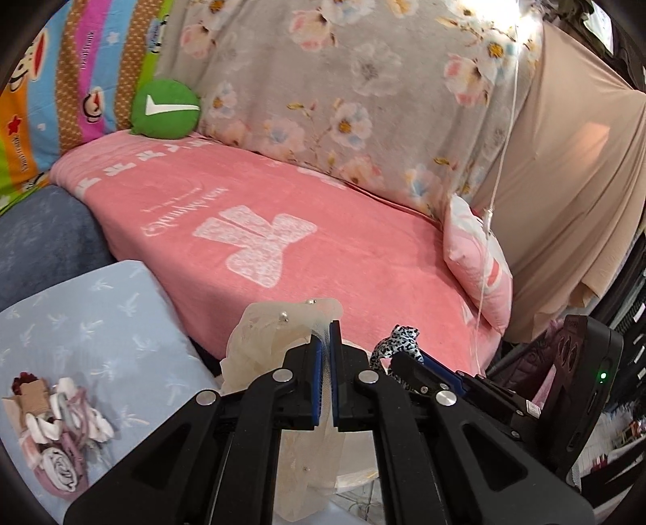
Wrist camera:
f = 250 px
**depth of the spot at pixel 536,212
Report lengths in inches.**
Approximately 27.7 in.

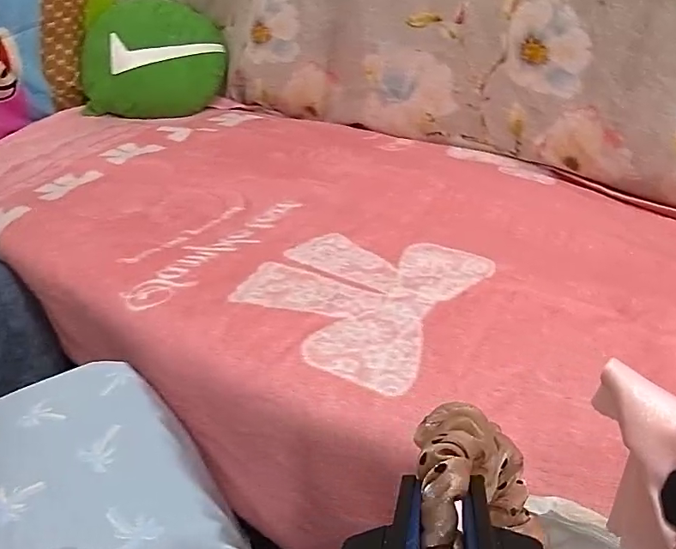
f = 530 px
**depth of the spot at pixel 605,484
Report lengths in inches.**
Approximately 13.8 in.

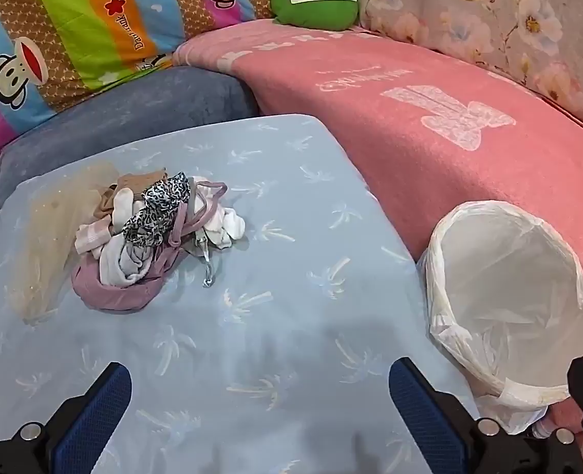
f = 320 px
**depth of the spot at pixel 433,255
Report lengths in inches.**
Approximately 12.0 in.

